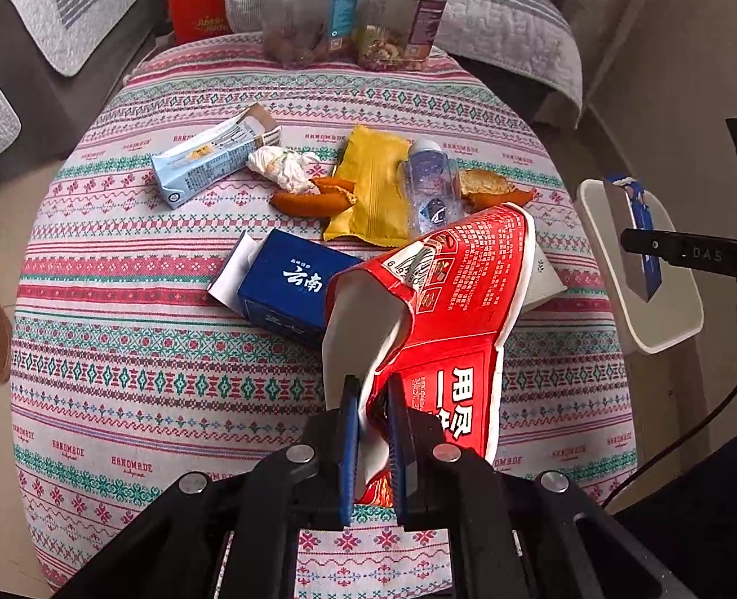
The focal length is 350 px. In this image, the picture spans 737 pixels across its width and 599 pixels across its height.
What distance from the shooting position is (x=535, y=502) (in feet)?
0.197

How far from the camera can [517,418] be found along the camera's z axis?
25.1cm

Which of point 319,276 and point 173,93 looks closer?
point 319,276

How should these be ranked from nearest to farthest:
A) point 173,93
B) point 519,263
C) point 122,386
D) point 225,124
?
point 519,263 → point 122,386 → point 225,124 → point 173,93

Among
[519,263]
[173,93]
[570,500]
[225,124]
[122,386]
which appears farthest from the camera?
[173,93]

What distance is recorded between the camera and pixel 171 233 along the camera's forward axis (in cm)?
26.6

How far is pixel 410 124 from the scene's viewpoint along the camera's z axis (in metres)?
0.346

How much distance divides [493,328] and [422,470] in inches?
3.17

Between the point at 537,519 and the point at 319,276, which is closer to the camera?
the point at 537,519

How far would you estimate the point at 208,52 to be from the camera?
34.6 centimetres

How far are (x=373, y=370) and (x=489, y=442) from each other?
0.075m

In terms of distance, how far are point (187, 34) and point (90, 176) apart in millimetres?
651

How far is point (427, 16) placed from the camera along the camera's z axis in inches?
11.89

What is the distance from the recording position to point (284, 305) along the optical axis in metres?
0.220

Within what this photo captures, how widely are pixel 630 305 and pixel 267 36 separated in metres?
0.691

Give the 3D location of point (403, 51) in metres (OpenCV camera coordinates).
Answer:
(0.042, -0.312, 0.354)

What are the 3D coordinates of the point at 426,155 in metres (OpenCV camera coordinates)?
(0.050, -0.126, 0.281)

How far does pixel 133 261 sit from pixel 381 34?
37.2 cm

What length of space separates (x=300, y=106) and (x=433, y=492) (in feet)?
1.208

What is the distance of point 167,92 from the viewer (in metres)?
0.318

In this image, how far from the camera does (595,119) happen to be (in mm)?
732

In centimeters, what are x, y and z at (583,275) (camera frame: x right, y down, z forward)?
(22.1, -2.5, 30.7)

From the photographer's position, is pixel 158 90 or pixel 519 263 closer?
pixel 519 263
